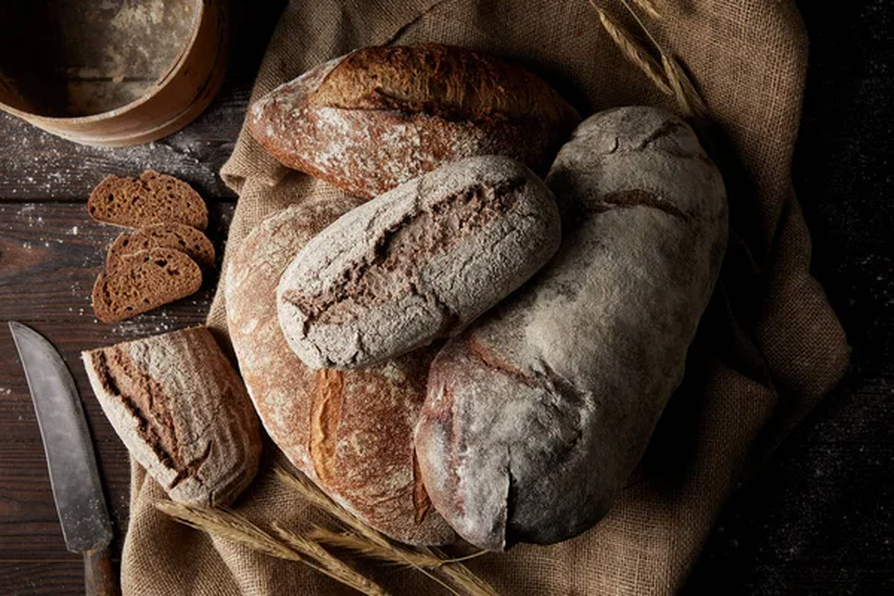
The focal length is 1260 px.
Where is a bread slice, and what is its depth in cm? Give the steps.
Position in the image: (146, 201)
Endpoints: (90, 197), (207, 209)
Apparent size = sqrt((207 - 90)^2 + (209 - 197)^2) = 118 px
True size: about 9.3 cm
Depth = focal length * true size / apparent size = 1260 * 9.3 / 118 = 99.3 cm
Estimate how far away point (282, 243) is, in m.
0.860
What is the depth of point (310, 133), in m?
0.833
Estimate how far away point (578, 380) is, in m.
0.756
